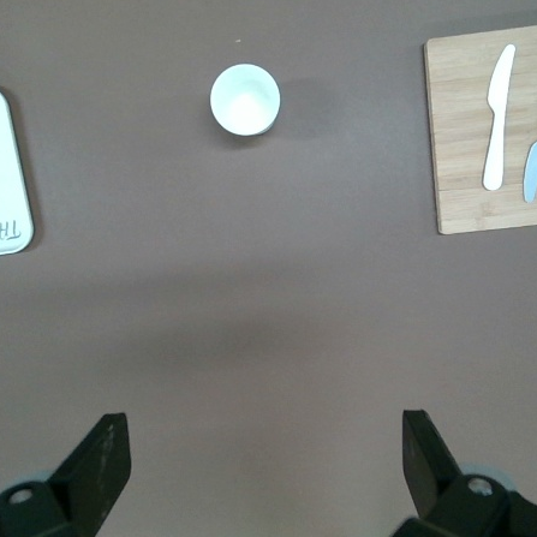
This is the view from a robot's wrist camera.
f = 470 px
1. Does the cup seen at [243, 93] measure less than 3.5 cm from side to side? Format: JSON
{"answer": false}
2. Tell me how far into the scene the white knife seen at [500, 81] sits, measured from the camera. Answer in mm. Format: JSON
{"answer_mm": 562}
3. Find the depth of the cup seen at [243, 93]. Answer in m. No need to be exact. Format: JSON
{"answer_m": 0.56}
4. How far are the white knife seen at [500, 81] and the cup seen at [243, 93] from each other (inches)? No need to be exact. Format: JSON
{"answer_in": 12}
